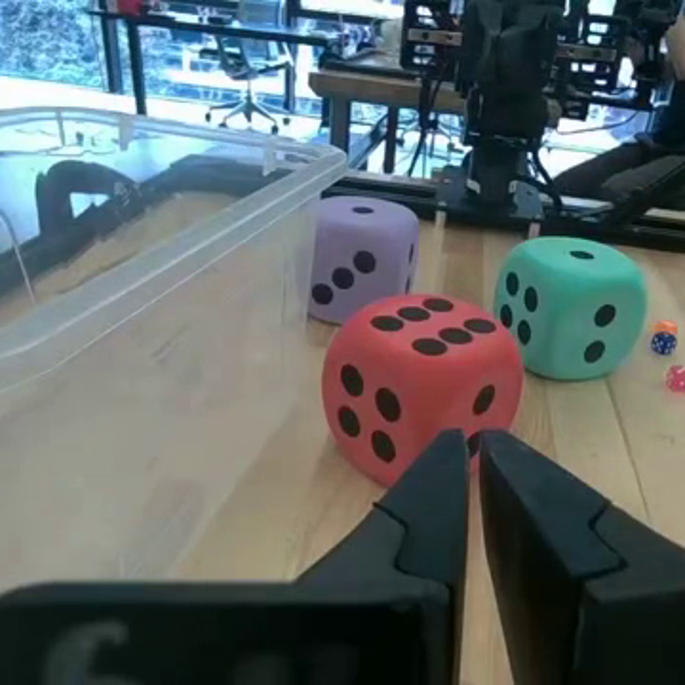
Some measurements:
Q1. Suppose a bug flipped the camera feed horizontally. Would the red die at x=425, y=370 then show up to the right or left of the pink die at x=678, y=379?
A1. Right

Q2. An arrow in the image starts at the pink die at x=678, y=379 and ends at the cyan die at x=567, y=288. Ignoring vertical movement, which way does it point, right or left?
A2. Left

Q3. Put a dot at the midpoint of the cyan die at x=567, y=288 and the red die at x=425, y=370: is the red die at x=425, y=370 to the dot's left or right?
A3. Left

